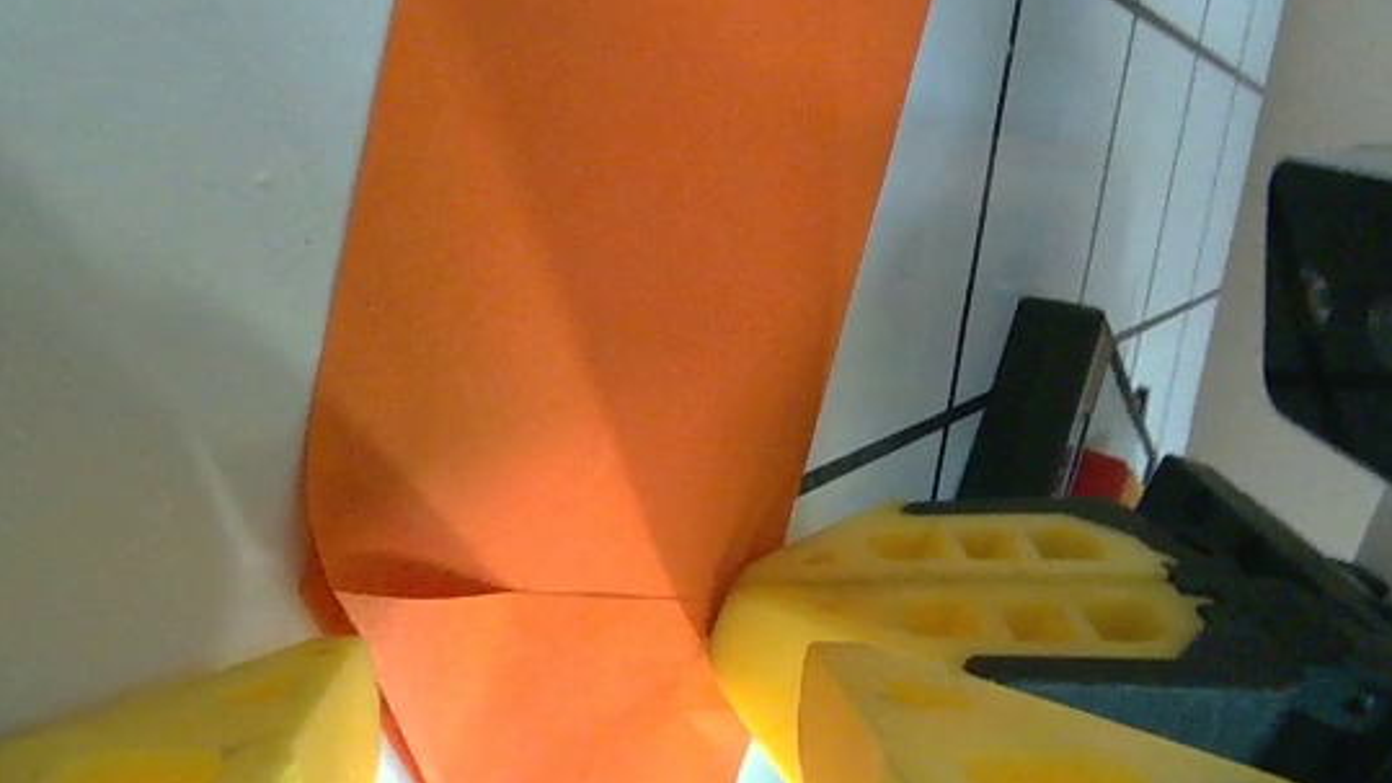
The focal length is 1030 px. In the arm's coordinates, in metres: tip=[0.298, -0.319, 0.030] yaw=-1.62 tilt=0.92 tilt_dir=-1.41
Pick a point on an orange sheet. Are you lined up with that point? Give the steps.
Orange sheet: at (657, 27)
Where the gripper would land, going straight down: (437, 615)
Offset right in the image ~ 0.036 m
Offset up in the image ~ 0.057 m
Image right, in the arm's axes = (cos(yaw), sin(yaw)) = (cos(-1.62), sin(-1.62)) = (-0.049, -0.999)
Image up, in the arm's axes = (-sin(yaw), cos(yaw)) = (0.999, -0.049)
Move = offset right * image right + offset up * image up = 0.036 * (-0.049, -0.999) + 0.057 * (0.999, -0.049) = (0.055, -0.039) m
Target = tip + move = (0.298, -0.319) + (0.055, -0.039) = (0.353, -0.358) m
Distance to move = sqrt(0.055**2 + (-0.039)**2) = 0.067 m
Lined up (within 0.02 m)? 0.067 >= 0.02, so no
